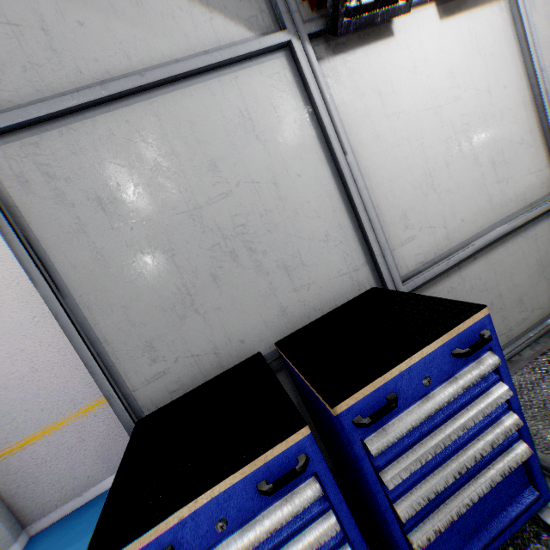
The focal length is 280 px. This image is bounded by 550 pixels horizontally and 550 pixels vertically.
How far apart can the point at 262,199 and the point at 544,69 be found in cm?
270

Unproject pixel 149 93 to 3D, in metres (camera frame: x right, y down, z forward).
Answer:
(-0.73, -1.05, 1.59)

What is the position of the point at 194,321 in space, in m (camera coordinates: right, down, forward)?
(-0.51, 0.29, 1.73)

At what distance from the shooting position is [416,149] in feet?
6.84

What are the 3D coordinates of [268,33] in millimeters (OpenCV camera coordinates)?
(-41, -1538, 1748)

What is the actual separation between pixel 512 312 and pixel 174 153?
9.91 feet

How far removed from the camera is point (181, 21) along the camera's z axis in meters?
1.61

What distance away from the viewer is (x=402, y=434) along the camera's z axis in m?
1.04

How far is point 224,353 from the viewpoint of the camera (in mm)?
1790

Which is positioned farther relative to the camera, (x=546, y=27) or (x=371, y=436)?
(x=546, y=27)

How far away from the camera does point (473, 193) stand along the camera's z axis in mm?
2256

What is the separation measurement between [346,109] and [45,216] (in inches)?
78.0

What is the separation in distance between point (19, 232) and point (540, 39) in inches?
162

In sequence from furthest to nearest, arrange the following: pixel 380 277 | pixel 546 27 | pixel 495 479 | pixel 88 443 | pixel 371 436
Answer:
1. pixel 88 443
2. pixel 546 27
3. pixel 380 277
4. pixel 495 479
5. pixel 371 436

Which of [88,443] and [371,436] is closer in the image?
[371,436]

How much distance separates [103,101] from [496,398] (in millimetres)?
2425

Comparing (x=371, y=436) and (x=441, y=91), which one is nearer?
(x=371, y=436)

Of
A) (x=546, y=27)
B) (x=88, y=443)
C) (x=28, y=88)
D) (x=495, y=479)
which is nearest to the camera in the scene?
(x=495, y=479)

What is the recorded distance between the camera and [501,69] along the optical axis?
2.26 m

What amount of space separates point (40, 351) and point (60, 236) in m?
2.51

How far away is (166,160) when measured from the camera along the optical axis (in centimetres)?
163

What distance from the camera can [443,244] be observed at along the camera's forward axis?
2203 mm

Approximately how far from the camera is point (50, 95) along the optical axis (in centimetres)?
147
